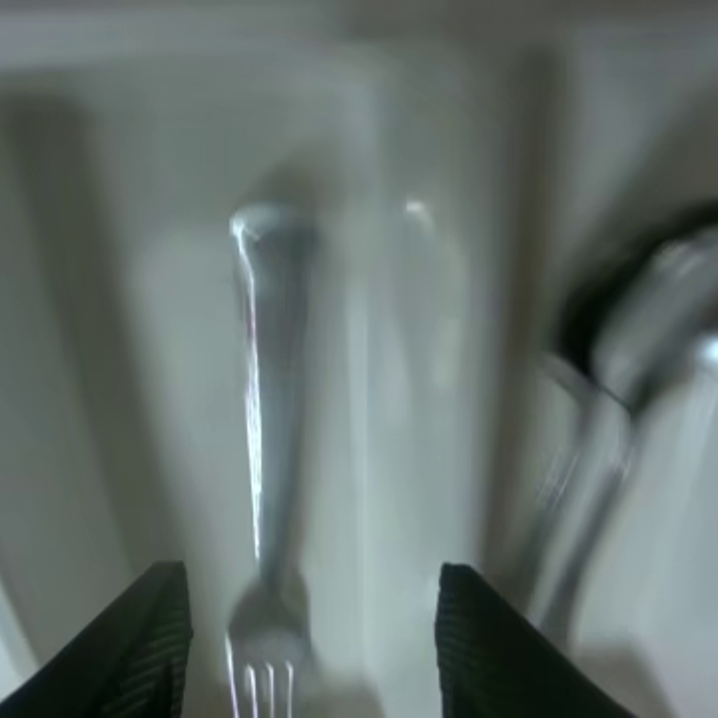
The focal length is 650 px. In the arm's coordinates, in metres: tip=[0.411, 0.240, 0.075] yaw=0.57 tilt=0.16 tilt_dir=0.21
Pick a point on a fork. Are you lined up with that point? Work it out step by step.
Fork: at (268, 399)
Where the gripper would land: (261, 351)
Offset right in the picture ≈ 0.000 m
Offset up in the picture ≈ -0.014 m
Picture right, in the arm's axes = (cos(yaw), sin(yaw)) = (cos(0.57), sin(0.57)) = (0.842, 0.540)
Picture up, in the arm's axes = (-sin(yaw), cos(yaw)) = (-0.540, 0.842)
Move = offset right × picture right + offset up × picture up = 0.000 × (0.842, 0.540) + (-0.014) × (-0.540, 0.842) = (0.008, -0.012) m
New position = tip + move = (0.411, 0.240) + (0.008, -0.012) = (0.419, 0.228) m
Distance to move = √(0.008² + (-0.012)²) = 0.014 m
Lined up (within 0.02 m)? 0.014 < 0.02, so yes
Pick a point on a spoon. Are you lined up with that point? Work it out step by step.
Spoon: at (681, 300)
Where the gripper would land: (261, 351)
Offset right in the picture ≈ 0.106 m
Offset up in the picture ≈ 0.012 m
Picture right, in the arm's axes = (cos(yaw), sin(yaw)) = (cos(0.57), sin(0.57)) = (0.842, 0.540)
Picture up, in the arm's axes = (-sin(yaw), cos(yaw)) = (-0.540, 0.842)
Move = offset right × picture right + offset up × picture up = 0.106 × (0.842, 0.540) + 0.012 × (-0.540, 0.842) = (0.083, 0.067) m
New position = tip + move = (0.411, 0.240) + (0.083, 0.067) = (0.494, 0.307) m
Distance to move = √(0.083² + 0.067²) = 0.107 m
Lined up (within 0.02 m)? 0.107 ≥ 0.02, so no
